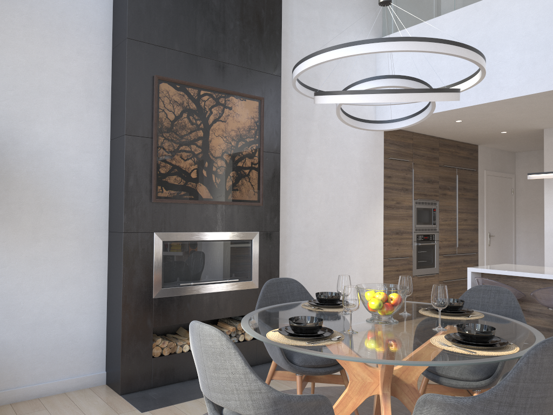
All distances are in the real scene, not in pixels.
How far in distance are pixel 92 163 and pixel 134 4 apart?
1.26 m

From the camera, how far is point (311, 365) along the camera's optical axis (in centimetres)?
290

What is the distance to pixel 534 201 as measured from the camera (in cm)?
784

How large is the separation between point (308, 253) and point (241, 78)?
6.48 feet

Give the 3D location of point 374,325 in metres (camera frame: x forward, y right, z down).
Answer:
(2.46, 0.50, 0.60)

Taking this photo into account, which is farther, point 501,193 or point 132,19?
point 501,193

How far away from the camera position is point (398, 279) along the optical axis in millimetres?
6095

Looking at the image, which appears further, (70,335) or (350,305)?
(70,335)

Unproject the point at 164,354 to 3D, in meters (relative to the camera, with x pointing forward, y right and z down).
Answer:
(3.78, -0.88, 1.16)

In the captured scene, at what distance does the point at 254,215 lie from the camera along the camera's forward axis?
432cm

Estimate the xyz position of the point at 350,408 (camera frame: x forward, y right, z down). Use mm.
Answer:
(2524, 391, 1057)

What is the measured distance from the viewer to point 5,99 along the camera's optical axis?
3.39m

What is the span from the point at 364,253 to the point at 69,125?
354 cm

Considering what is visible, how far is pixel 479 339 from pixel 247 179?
104 inches

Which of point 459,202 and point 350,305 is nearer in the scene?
point 350,305

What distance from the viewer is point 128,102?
362 centimetres

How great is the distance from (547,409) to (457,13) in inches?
173

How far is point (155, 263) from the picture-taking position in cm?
372

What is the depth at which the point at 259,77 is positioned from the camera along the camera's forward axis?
4.38 m

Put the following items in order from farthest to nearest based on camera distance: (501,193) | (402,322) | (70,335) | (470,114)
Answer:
(501,193), (470,114), (70,335), (402,322)

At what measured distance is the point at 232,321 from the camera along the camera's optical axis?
428cm

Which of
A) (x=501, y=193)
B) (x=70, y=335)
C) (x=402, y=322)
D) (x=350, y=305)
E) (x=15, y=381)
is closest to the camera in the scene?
(x=350, y=305)

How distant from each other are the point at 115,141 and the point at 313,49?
255 centimetres
